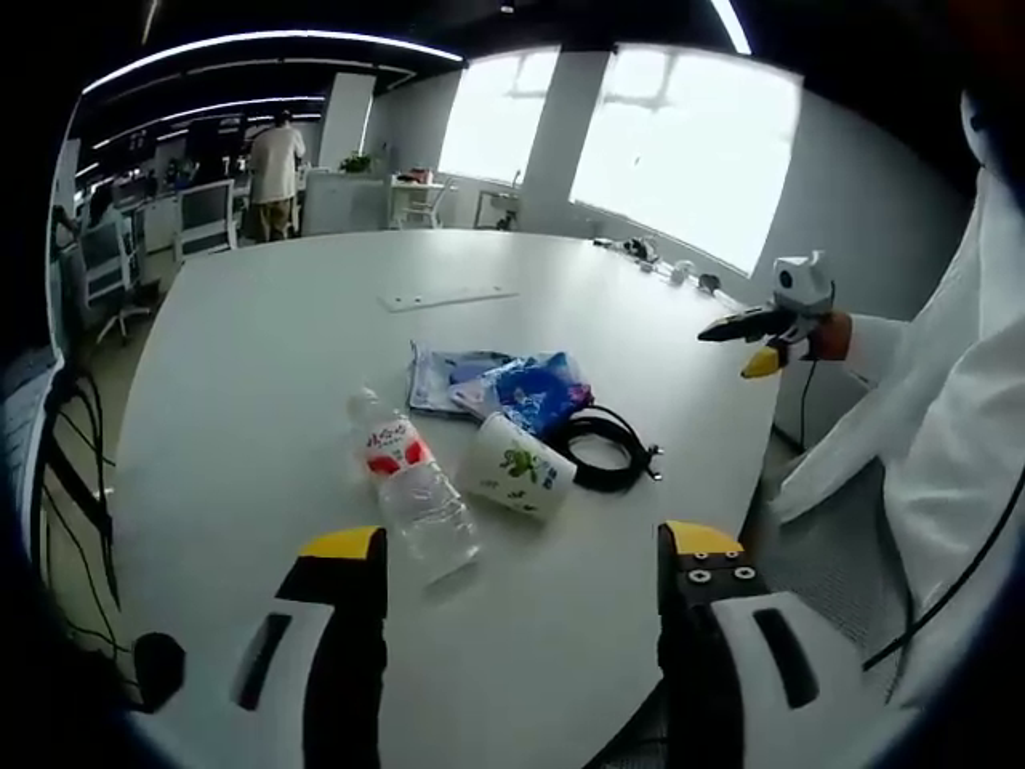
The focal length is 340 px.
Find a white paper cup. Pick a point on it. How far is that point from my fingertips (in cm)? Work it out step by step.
Where the fingertips would meet: pixel (516, 512), depth ~ 12.4 cm
White paper cup: pixel (510, 468), depth ~ 24.6 cm
Forward = object depth - fingertip depth = 24.6 - 12.4 = 12.2 cm
Right of the fingertips ~ -0.7 cm
Down from the fingertips ~ 1.4 cm
Straight-line distance = sqrt(forward**2 + right**2 + down**2) = sqrt(12.2**2 + (-0.7)**2 + 1.4**2) = 12.3 cm
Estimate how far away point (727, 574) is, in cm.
7.0
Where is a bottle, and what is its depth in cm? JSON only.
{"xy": [422, 503], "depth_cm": 21.2}
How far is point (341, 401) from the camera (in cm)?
32.6
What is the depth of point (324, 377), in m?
0.347
